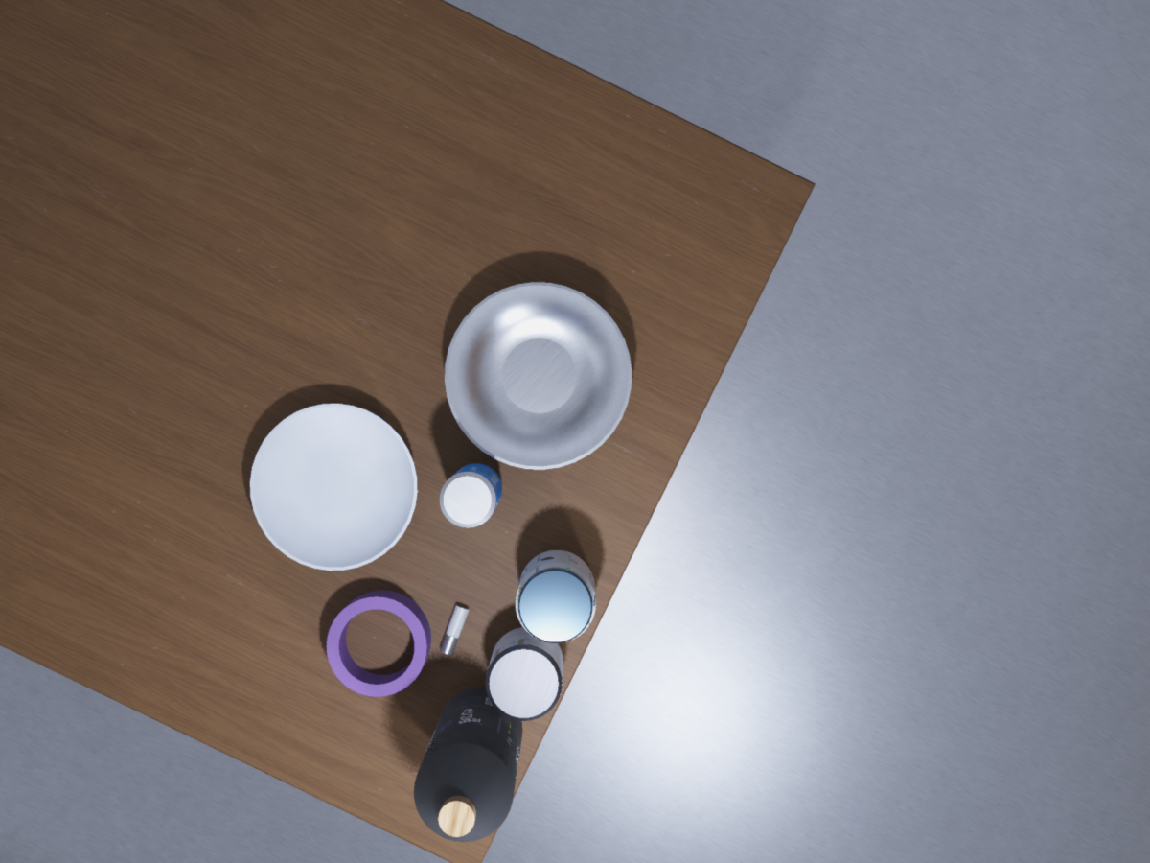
(1) Could you work out the distance between the jar located at x=556, y=596 and the battery located at x=454, y=629?
[1] 0.09 metres
[2] 0.31 metres
[3] 0.16 metres
Solution: 3
(2) How far does the camera sit from the jar located at x=556, y=596?
[1] 0.69 metres
[2] 1.43 metres
Solution: 2
(3) Compute the depth of the bowl located at x=538, y=375 in camera coordinates.
[1] 1.55 metres
[2] 3.08 metres
Solution: 1
(4) Of the two, the spot at pixel x=90, y=651 and the spot at pixel x=1002, y=649, which is closest to the camera?
[1] the spot at pixel x=90, y=651
[2] the spot at pixel x=1002, y=649
Solution: 1
(5) Check whether the spot at pixel x=981, y=726 lies at a greater depth than the spot at pixel x=32, y=602.
[1] No
[2] Yes
Solution: 2
(6) How far is the spot at pixel x=489, y=707 from me, looking through this camera?
[1] 1.49 metres
[2] 0.98 metres
[3] 0.65 metres
Solution: 1
(7) Can you estimate how far the bowl located at x=538, y=375 is from the spot at pixel x=32, y=602?
[1] 0.33 metres
[2] 0.99 metres
[3] 0.57 metres
Solution: 3
